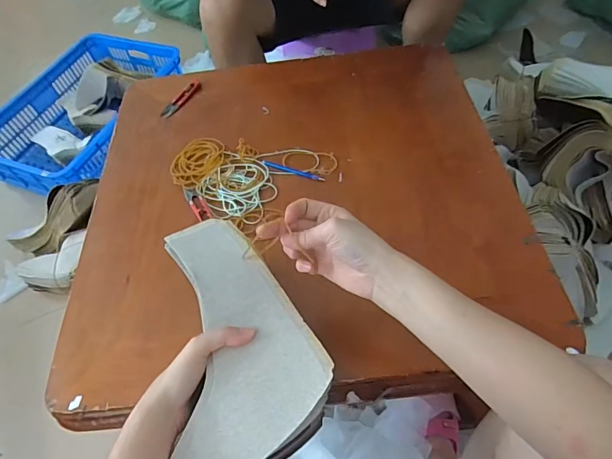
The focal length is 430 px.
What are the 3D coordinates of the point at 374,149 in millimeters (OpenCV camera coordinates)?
(107, -125, 668)

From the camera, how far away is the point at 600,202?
0.90 metres

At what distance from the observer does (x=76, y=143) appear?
4.199ft

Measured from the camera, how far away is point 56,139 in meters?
1.27

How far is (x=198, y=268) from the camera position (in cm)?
44.7

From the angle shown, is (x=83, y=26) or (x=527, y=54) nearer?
(x=527, y=54)

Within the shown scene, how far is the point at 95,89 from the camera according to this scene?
1.35 metres

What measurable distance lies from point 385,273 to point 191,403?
0.21 metres

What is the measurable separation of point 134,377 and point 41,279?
29.09 inches

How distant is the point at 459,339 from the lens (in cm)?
34.5

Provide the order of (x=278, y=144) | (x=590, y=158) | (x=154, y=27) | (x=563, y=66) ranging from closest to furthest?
1. (x=278, y=144)
2. (x=590, y=158)
3. (x=563, y=66)
4. (x=154, y=27)

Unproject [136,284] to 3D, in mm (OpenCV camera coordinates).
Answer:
(-226, 73, 571)

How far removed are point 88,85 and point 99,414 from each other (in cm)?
118.5

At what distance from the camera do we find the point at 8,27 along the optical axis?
2.00m

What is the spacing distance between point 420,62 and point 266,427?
0.65 meters

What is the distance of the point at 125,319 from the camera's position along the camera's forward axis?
543 millimetres

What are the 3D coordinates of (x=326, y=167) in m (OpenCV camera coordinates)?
(0.031, -0.094, 0.655)

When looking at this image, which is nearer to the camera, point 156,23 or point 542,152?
point 542,152

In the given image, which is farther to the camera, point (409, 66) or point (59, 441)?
point (59, 441)

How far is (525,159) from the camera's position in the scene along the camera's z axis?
98.8 centimetres

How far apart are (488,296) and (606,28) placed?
4.553 feet

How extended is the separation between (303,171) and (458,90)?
0.30 metres

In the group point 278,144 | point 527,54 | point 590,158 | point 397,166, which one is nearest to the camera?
point 397,166
